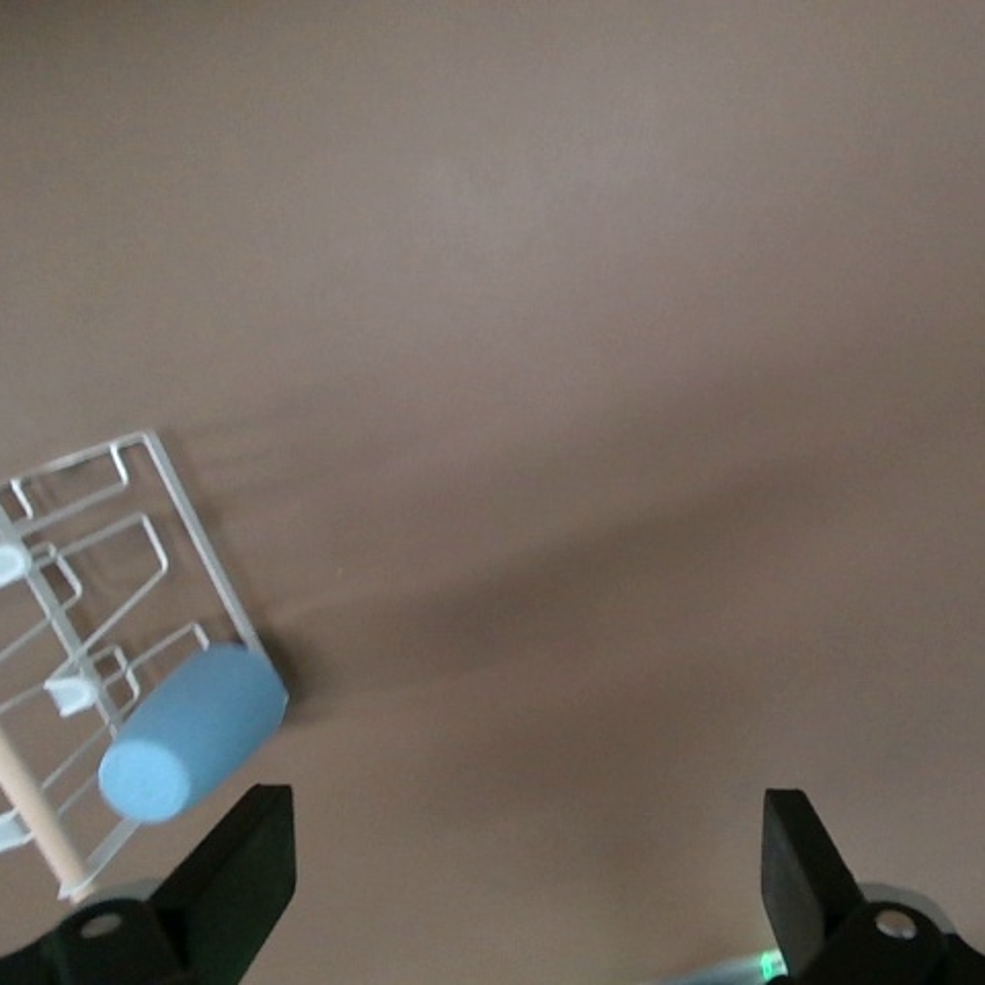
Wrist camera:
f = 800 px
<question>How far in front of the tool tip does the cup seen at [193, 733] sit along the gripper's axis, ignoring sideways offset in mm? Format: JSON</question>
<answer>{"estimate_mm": 308}</answer>
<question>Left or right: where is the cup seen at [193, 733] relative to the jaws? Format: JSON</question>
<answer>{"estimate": "left"}</answer>
